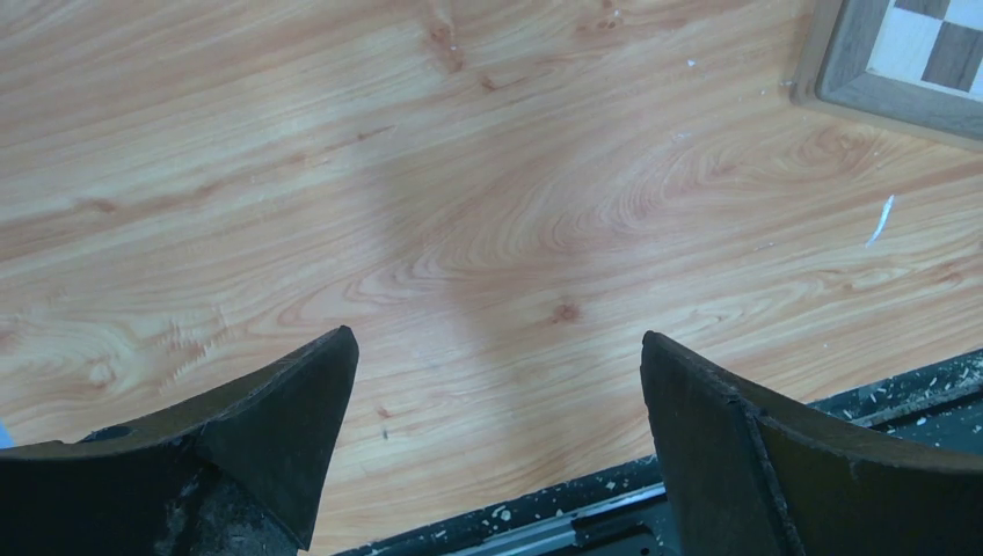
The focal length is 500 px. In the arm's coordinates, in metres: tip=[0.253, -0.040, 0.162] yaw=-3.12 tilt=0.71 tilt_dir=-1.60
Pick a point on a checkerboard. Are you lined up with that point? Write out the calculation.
Checkerboard: at (926, 55)
Going straight down, the gripper lands at: (484, 265)
Error right in the image ≈ 0.237 m
Error up in the image ≈ 0.121 m
Image right, in the arm's axes = (cos(yaw), sin(yaw)) = (cos(-3.12), sin(-3.12)) = (-1.000, -0.022)
Image up, in the arm's axes = (-sin(yaw), cos(yaw)) = (0.022, -1.000)
Move = error right × image right + error up × image up = 0.237 × (-1.000, -0.022) + 0.121 × (0.022, -1.000) = (-0.234, -0.126) m
Goal = tip + move = (0.253, -0.040) + (-0.234, -0.126) = (0.019, -0.166) m
Distance to move = √((-0.234)² + (-0.126)²) = 0.266 m
Lined up (within 0.02 m)? 0.266 ≥ 0.02, so no
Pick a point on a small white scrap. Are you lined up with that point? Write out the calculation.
Small white scrap: at (886, 211)
Going straight down, the gripper lands at: (484, 265)
Error right in the image ≈ 0.253 m
Error up in the image ≈ 0.037 m
Image right, in the arm's axes = (cos(yaw), sin(yaw)) = (cos(-3.12), sin(-3.12)) = (-1.000, -0.022)
Image up, in the arm's axes = (-sin(yaw), cos(yaw)) = (0.022, -1.000)
Move = error right × image right + error up × image up = 0.253 × (-1.000, -0.022) + 0.037 × (0.022, -1.000) = (-0.252, -0.043) m
Goal = tip + move = (0.253, -0.040) + (-0.252, -0.043) = (0.001, -0.083) m
Distance to move = √((-0.252)² + (-0.043)²) = 0.256 m
Lined up (within 0.02 m)? 0.256 ≥ 0.02, so no
